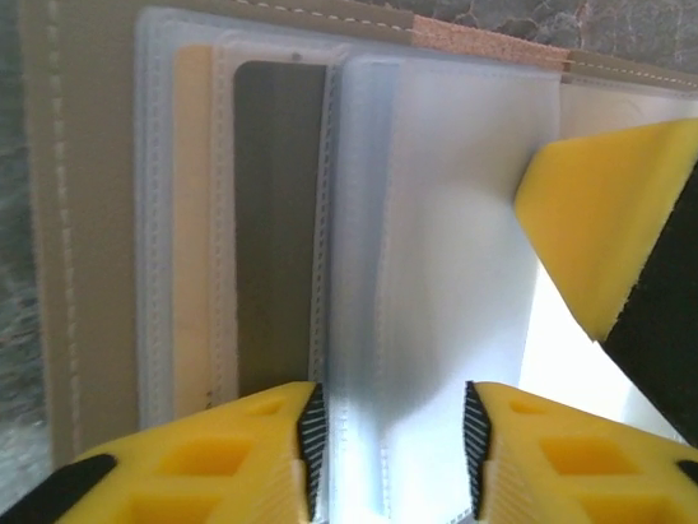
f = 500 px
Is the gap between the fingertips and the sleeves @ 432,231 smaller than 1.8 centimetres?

no

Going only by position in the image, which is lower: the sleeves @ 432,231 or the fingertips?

the fingertips

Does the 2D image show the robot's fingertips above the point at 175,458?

yes

